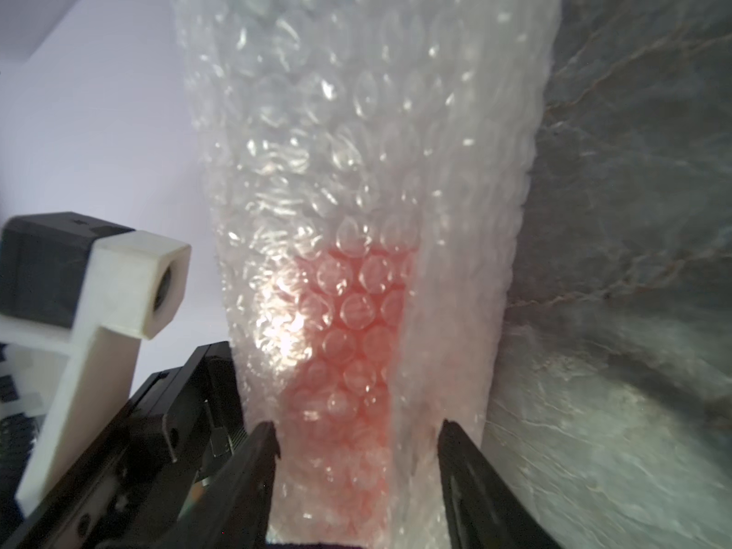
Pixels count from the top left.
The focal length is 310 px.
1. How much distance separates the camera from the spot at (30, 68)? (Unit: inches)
17.8
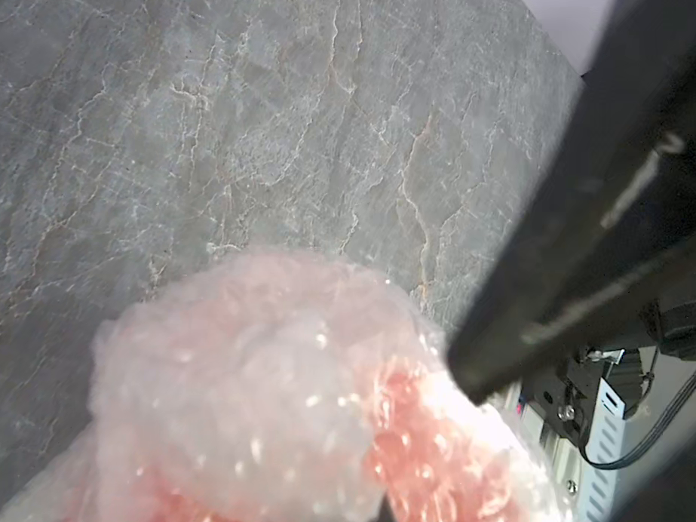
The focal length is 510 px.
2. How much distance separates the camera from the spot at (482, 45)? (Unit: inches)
18.6
